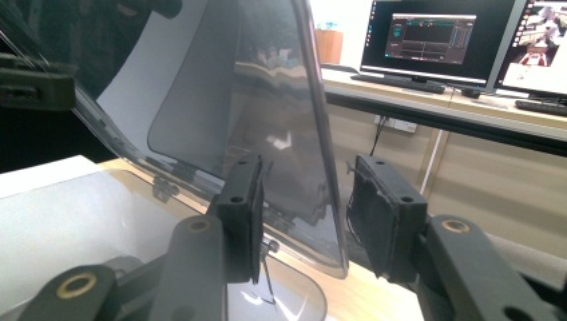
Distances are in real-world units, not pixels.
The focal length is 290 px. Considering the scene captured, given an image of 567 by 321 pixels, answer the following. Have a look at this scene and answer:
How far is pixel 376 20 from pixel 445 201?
960 millimetres

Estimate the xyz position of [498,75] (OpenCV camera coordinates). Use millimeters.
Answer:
(943, -372, 1257)

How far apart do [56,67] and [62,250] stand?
156mm

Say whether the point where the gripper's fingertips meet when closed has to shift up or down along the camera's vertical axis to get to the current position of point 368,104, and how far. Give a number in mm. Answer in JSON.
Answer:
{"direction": "up", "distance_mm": 188}

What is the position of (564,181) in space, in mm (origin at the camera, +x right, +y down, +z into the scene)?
(979, 71, 999)

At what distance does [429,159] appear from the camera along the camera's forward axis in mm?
1209

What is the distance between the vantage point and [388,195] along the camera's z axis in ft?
0.247

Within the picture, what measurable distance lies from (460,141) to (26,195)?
50.76 inches

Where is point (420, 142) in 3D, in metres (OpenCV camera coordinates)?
(0.577, -0.076, 1.207)

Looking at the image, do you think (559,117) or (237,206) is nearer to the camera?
(237,206)

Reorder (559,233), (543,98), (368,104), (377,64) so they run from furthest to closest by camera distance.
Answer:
(377,64), (543,98), (559,233), (368,104)

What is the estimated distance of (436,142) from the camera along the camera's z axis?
117.7 centimetres

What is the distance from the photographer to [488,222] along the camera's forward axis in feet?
3.843

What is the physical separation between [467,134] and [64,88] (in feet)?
2.974

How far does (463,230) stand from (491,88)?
1550mm

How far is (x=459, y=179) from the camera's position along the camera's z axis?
3.884 feet

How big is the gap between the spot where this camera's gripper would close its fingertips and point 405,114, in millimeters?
865

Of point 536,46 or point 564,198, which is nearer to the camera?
point 564,198

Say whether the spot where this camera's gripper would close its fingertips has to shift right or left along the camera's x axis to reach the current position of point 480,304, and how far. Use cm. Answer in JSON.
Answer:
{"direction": "right", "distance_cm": 2.3}

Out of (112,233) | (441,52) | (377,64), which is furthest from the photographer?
(377,64)

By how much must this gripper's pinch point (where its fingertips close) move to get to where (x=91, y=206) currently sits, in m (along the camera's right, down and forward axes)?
(-0.182, 0.034, 0.149)

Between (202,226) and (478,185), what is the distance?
53.14 inches

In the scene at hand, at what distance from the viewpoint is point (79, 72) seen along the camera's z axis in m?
0.203

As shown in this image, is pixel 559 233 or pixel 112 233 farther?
pixel 559 233

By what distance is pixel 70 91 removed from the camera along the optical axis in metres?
0.204

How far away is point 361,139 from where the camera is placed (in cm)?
133.6

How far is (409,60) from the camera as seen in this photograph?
4.783 ft
